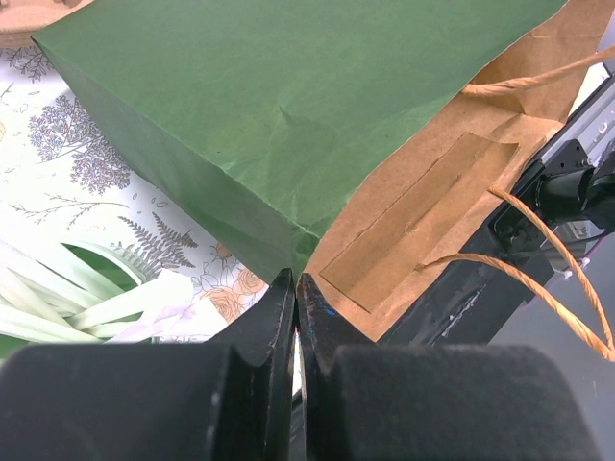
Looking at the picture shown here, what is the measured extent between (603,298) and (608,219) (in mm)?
191

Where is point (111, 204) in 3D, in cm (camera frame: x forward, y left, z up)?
(32.4, 16.2, 2.6)

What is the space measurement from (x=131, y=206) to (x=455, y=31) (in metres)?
0.28

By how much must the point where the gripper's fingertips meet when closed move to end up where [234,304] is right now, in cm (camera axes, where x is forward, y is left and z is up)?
(20.4, 6.0, -4.8)

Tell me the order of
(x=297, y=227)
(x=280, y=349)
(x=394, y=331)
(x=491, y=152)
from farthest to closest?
(x=394, y=331), (x=491, y=152), (x=297, y=227), (x=280, y=349)

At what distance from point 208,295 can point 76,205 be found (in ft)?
0.44

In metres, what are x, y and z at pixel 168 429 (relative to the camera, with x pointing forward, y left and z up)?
(0.028, 0.010, -0.015)

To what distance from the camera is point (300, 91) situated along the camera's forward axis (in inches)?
5.58

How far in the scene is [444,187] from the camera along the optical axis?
0.825 feet

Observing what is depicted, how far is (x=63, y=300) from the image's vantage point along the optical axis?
0.21 meters

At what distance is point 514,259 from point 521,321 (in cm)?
7.9

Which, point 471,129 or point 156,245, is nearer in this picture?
point 471,129

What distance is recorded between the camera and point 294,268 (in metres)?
0.13

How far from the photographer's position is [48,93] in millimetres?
312

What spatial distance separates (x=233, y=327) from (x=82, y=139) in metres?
0.30

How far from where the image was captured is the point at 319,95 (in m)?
0.14

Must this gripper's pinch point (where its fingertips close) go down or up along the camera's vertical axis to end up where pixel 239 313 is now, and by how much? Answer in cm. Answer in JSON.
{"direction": "down", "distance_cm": 5.7}

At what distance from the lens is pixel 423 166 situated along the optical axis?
260 millimetres

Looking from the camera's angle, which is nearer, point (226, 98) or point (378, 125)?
point (378, 125)

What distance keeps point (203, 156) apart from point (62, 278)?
0.12 m

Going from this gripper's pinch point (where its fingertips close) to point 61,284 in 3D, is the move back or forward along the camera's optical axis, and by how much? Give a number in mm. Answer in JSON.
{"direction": "forward", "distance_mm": 48}

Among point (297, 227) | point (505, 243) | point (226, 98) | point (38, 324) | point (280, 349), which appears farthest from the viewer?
point (505, 243)

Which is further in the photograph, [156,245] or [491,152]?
[156,245]

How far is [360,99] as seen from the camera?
0.431ft

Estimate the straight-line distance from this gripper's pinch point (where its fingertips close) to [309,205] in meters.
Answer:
0.05

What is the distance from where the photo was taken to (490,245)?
46.0cm

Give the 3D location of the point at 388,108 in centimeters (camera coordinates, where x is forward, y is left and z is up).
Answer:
(12.6, -3.0, 4.2)
